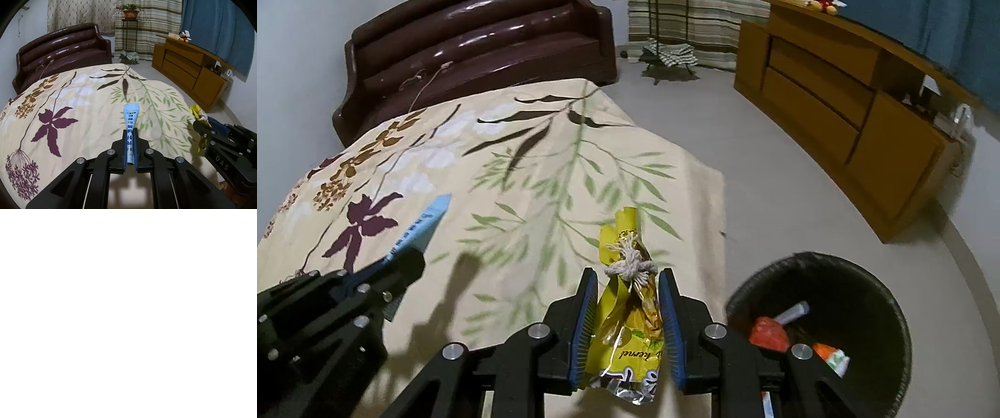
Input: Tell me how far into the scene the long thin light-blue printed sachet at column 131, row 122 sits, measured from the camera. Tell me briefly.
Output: 12.0 centimeters from the camera.
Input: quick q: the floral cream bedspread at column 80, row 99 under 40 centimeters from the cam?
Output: yes
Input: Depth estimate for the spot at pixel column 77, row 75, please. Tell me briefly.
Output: 34.3 centimeters from the camera.
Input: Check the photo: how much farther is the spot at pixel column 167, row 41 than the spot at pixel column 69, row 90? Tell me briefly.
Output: 93.1 centimeters farther.
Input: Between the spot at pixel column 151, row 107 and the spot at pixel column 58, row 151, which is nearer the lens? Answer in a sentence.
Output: The closer one is the spot at pixel column 58, row 151.
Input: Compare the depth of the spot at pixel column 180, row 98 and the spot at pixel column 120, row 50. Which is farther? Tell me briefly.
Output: The spot at pixel column 120, row 50, by depth.
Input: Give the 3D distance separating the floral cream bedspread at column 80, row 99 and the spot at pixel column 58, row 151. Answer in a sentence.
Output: I get 13.5 centimeters.
